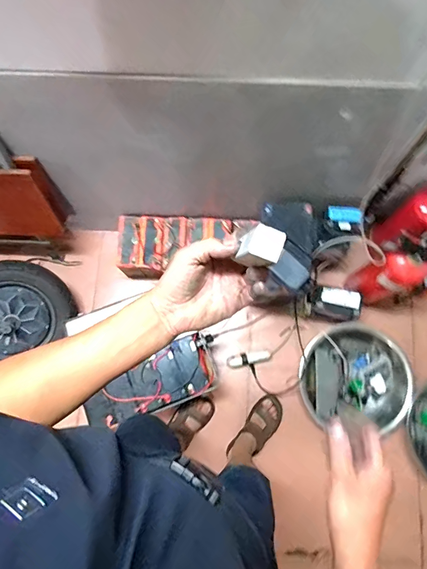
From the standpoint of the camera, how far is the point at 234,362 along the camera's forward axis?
4.351 feet

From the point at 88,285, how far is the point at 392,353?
113.6cm

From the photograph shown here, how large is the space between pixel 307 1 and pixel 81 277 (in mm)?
1148

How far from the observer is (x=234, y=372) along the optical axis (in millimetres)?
1326

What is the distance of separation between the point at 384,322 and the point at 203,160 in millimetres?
849

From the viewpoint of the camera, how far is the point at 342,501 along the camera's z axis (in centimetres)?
39.4

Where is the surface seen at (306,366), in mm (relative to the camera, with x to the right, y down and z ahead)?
(318, 279, 1301)

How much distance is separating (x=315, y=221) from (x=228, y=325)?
44.6 cm

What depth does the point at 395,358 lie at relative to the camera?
1.27 meters

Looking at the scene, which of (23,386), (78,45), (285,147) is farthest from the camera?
(285,147)

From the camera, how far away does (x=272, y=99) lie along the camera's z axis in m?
1.15

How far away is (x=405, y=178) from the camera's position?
1097mm

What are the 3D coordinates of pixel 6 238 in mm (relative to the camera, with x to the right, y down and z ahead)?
(-703, -155, 1292)

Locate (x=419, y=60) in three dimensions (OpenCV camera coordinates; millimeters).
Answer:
(380, -414, 703)

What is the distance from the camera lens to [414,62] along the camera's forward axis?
709 mm

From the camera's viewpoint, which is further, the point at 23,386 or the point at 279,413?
the point at 279,413

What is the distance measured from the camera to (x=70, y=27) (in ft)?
2.57

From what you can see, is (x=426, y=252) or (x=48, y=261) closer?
(x=426, y=252)

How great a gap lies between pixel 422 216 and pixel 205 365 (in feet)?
2.59

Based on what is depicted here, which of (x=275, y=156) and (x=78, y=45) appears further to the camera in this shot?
(x=275, y=156)

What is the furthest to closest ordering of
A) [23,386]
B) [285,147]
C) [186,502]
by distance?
1. [285,147]
2. [23,386]
3. [186,502]

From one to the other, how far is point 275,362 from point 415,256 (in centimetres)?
56.4

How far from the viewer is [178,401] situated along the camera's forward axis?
3.865 ft
